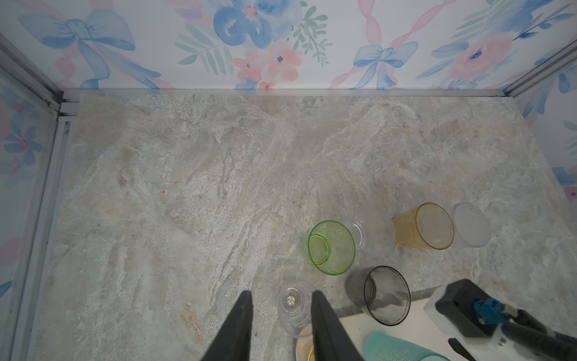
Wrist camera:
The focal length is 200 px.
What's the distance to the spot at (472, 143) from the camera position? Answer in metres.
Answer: That's 0.51 metres.
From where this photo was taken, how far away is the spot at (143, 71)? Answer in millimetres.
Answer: The camera is 391 millimetres from the spot at (143, 71).
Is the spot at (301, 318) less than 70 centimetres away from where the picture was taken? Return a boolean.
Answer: true
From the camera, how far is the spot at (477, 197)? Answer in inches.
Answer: Close to 18 inches.
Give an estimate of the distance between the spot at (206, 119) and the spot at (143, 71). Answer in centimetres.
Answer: About 14 centimetres, straight-line.
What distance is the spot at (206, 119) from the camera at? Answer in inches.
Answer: Estimated at 16 inches.
